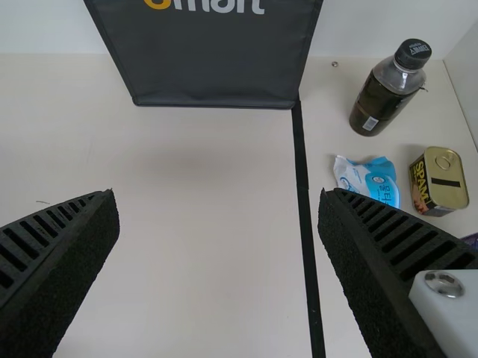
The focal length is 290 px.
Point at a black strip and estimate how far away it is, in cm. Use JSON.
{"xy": [305, 202], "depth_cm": 47.0}
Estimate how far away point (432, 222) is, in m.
0.463
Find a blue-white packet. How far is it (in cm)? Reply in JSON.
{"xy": [370, 180], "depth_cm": 42.9}
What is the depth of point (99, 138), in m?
0.512
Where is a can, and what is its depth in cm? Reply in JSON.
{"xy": [439, 182], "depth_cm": 44.2}
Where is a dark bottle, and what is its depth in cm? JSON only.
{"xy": [389, 89], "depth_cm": 42.7}
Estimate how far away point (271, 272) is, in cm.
42.2
